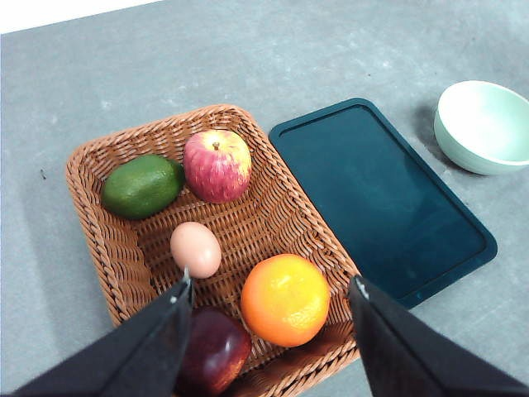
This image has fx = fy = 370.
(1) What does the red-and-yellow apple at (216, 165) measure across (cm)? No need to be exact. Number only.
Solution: 7
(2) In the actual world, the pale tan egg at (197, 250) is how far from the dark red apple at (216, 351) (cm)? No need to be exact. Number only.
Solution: 10
